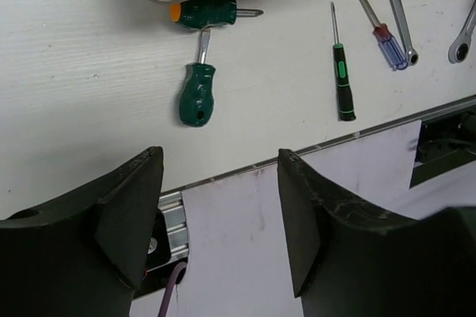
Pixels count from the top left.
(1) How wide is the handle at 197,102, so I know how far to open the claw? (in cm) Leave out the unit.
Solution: 2.9
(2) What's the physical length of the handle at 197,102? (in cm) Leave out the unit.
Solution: 5.9
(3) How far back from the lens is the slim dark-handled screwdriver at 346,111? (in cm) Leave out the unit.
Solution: 41.6
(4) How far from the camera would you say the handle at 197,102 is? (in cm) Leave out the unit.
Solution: 30.7
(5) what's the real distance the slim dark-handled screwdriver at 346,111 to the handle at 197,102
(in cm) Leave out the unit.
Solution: 20.8
